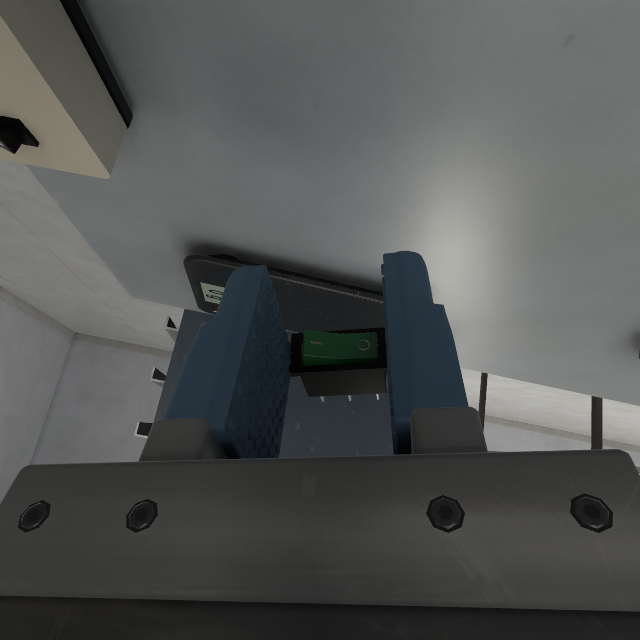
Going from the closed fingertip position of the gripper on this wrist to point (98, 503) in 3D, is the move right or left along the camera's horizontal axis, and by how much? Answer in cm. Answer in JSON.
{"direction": "left", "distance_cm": 3.8}

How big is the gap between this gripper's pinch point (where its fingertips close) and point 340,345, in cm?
1.2

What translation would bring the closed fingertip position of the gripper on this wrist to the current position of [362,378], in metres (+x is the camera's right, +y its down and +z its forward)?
(0.010, 0.022, 0.010)

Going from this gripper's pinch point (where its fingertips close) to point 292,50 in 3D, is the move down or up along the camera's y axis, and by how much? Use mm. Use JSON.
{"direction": "up", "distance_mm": 101}

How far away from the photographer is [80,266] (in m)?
3.044

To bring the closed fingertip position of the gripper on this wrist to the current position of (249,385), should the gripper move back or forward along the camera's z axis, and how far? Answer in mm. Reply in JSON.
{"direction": "back", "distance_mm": 32}

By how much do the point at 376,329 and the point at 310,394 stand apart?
0.109 ft

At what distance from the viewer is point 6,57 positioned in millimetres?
146

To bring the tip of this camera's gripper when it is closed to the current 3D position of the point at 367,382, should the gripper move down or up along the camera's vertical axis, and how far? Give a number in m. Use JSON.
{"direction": "down", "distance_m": 0.023}

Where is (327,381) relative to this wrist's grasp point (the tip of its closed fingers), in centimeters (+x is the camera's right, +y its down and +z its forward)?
(-0.1, 2.3, 1.3)

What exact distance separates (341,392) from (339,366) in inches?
0.73

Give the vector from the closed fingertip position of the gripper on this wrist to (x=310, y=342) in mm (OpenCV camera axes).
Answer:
(-7, 10, 4)

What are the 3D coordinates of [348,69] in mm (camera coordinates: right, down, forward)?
(11, -99, 176)

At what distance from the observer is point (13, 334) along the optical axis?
14.623 ft

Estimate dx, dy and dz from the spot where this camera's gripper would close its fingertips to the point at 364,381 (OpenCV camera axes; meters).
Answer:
(0.011, 0.023, 0.012)

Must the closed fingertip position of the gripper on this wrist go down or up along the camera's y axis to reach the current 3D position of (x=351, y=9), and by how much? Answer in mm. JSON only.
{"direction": "up", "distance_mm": 103}

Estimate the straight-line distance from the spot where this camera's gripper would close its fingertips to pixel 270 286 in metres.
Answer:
0.021

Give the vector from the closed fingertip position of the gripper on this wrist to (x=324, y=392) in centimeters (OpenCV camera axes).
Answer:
(-0.2, 2.8, 2.0)

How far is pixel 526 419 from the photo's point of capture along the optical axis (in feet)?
20.596

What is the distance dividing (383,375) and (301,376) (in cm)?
2.6
